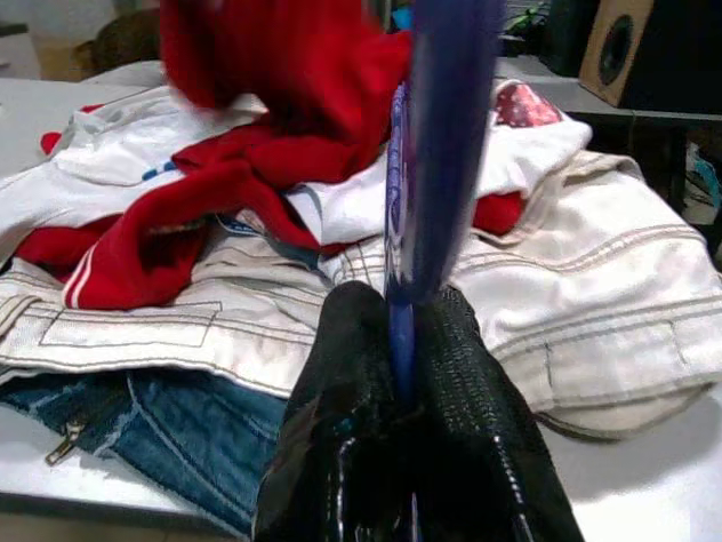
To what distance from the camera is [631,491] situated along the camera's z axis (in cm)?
19.4

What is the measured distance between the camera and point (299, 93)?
0.720 feet

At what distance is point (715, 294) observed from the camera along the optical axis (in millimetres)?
191

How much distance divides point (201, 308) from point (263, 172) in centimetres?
7.5

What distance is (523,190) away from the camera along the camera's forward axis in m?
0.222

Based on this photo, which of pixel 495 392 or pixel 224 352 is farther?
pixel 224 352

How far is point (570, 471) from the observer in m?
0.199

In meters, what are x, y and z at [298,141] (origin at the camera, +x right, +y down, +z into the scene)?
(-0.030, -0.063, 0.222)

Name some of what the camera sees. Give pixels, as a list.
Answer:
- hanger (443,135)

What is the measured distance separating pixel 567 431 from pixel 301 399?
0.631ft

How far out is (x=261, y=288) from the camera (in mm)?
237

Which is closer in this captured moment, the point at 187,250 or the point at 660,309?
the point at 660,309

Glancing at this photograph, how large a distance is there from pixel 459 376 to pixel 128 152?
1.149 feet

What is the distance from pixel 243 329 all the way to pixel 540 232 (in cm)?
15.6

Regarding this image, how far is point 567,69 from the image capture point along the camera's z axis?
101.8cm

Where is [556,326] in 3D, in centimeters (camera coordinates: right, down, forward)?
(8.0, 2.3, 18.8)

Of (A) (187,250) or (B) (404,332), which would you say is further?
(A) (187,250)

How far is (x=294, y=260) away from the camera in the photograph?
0.237m
